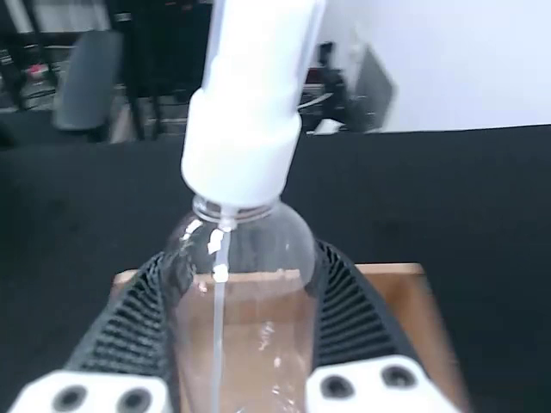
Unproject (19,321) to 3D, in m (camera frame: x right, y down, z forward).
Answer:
(-0.161, 0.077, 0.251)

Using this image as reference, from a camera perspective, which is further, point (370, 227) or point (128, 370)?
point (370, 227)

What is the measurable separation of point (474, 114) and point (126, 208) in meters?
0.660

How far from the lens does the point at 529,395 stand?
8.55 inches

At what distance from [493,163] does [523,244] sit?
8.5 centimetres

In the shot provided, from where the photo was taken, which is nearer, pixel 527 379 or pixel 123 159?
pixel 527 379

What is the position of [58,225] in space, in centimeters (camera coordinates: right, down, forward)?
(-16.4, 1.9, 30.5)

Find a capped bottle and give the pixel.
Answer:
(245, 249)

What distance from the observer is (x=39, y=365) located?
232 millimetres

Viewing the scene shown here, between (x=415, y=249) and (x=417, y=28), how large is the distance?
31.63 inches

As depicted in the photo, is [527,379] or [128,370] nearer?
[128,370]

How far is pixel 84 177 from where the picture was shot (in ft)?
1.115

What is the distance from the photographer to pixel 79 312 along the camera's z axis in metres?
0.258

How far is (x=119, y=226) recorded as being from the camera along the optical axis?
306 mm

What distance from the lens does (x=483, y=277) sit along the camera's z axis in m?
0.265

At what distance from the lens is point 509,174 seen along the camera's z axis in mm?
332

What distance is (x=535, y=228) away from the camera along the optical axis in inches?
11.62

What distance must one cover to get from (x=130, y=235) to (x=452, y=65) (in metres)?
0.736
